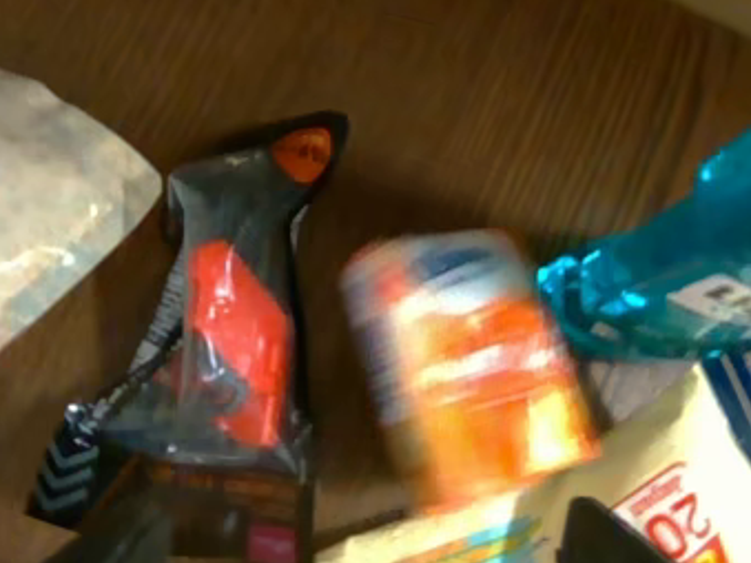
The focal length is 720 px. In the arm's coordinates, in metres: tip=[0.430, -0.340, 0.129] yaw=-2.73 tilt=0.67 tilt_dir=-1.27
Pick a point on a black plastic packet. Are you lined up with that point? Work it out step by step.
Black plastic packet: pixel (191, 435)
Going straight down, the gripper lands at: (324, 482)
Gap right in the picture ≈ -0.039 m
Gap up in the picture ≈ 0.014 m
Picture right, in the arm's axes = (cos(yaw), sin(yaw)) = (cos(-2.73), sin(-2.73)) = (-0.916, -0.400)
Picture up, in the arm's axes = (-sin(yaw), cos(yaw)) = (0.400, -0.916)
Move = gap right * picture right + gap up * picture up = -0.039 * (-0.916, -0.400) + 0.014 * (0.400, -0.916) = (0.041, 0.003) m
Goal = tip + move = (0.430, -0.340) + (0.041, 0.003) = (0.471, -0.337) m
Distance to move = sqrt(0.041^2 + 0.003^2) = 0.041 m
Lined up (within 0.02 m)? 0.041 >= 0.02, so no
